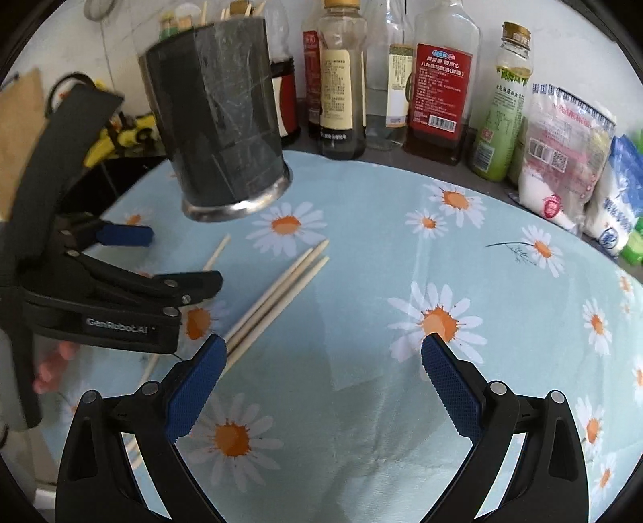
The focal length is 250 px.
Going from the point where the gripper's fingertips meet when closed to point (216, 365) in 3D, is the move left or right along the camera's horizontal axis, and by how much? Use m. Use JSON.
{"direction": "left", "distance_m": 0.047}

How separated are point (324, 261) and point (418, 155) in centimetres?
20.3

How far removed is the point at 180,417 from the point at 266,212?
172mm

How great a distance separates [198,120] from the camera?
0.440ft

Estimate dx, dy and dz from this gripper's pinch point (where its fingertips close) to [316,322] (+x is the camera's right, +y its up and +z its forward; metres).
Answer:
(-0.004, 0.005, 0.010)

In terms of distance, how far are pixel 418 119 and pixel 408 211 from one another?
0.130 metres

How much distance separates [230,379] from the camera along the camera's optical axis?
4.66 inches

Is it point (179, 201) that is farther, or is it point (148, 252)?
point (179, 201)

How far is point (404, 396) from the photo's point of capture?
0.110 m

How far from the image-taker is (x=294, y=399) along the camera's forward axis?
0.112 metres

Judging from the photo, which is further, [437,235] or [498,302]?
[437,235]

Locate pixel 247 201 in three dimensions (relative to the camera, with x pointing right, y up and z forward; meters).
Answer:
(-0.062, 0.056, 0.199)

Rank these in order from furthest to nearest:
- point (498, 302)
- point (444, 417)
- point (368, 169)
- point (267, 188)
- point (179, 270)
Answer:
point (368, 169) → point (267, 188) → point (179, 270) → point (498, 302) → point (444, 417)

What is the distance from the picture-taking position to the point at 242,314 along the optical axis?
5.66 inches

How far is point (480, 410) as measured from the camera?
0.057 m

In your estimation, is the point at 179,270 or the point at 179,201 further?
the point at 179,201

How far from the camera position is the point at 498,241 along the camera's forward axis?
6.83 inches

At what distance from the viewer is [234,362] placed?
0.408ft

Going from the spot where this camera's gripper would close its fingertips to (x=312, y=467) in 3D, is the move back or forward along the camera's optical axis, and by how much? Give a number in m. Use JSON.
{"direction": "back", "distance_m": 0.040}

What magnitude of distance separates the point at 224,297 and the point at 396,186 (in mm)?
178

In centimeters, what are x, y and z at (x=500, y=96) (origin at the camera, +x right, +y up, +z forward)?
(19.0, 18.2, 16.2)

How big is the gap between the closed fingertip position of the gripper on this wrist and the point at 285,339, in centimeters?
2.2

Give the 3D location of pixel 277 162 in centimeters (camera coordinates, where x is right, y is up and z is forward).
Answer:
(-3.9, 9.4, 20.6)

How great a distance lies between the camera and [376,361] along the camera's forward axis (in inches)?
4.85

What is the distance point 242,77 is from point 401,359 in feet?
0.669

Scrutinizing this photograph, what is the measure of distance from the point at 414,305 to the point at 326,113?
7.92 inches

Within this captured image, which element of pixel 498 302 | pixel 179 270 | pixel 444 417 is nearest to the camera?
pixel 444 417
